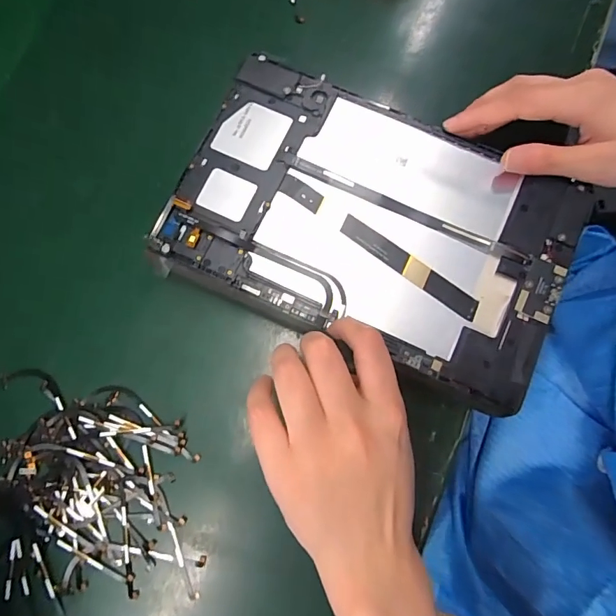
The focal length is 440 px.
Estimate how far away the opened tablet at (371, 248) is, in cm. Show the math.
Edges: (190, 160), (555, 307)
True size: about 25.1 cm
Apparent size = sqrt((555 - 190)^2 + (307 - 160)^2) = 393 px
Distance = focal length * true size / apparent size = 440 * 25.1 / 393 = 28.1 cm
